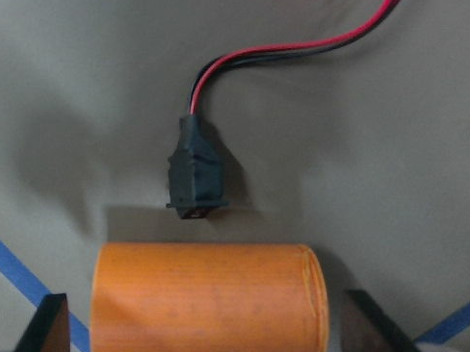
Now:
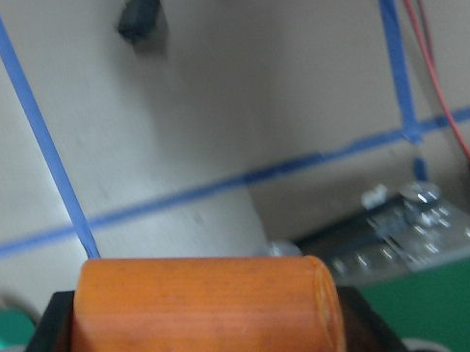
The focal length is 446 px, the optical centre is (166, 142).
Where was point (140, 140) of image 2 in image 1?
hidden
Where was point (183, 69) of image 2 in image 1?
[285, 214]
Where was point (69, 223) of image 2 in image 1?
out of view
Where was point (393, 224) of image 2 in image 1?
out of view
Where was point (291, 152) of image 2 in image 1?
out of view
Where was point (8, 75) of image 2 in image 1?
hidden
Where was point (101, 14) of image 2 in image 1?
[139, 186]
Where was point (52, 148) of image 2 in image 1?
out of view
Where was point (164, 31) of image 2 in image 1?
[237, 173]
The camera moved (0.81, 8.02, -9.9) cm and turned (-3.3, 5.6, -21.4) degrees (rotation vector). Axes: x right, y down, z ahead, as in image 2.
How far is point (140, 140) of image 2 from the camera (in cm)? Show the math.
In image 1: hidden, so can't triangulate
Estimated depth ~ 30.5 cm
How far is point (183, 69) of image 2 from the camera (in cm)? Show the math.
In image 1: (285, 214)
Lens distortion: small
With the camera's turn undone = (285, 214) rotated by (3.3, -5.6, 21.4) degrees = (211, 217)
Shift in y = 217 - 69 = 148 px
Pixels from centre = 217 - 142 = 75 px
Depth = (focal length * move down - pixels from centre * move ahead) / shift = (446 * 8.02 - 75 * (-9.9)) / 148 = (3576.92 - (-742.5)) / 148 = 4319.42 / 148 = 29.2 cm
